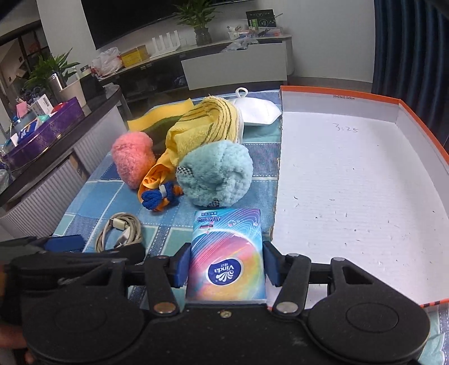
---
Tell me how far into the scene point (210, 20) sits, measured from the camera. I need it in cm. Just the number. 109.0
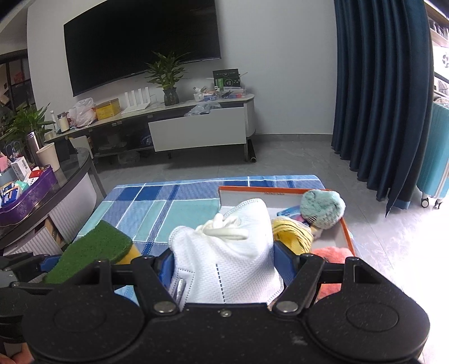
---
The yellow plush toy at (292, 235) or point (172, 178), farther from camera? point (172, 178)
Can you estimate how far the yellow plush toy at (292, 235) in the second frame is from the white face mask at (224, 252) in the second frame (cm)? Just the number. 16.8
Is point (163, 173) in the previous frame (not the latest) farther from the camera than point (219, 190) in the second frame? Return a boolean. False
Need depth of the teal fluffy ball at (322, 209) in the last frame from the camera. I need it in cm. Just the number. 30.9
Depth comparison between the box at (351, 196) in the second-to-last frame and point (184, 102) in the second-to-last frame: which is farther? point (184, 102) in the second-to-last frame
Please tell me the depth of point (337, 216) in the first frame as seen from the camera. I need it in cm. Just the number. 18.0
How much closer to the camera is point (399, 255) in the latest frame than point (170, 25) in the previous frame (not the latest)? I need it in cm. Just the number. 48.8
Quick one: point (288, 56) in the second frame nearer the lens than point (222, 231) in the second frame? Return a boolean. False
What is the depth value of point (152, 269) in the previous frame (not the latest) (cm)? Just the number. 8.3
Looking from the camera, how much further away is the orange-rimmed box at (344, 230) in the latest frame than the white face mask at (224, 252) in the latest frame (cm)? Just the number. 18.0
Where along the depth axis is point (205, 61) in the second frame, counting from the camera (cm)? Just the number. 132.3
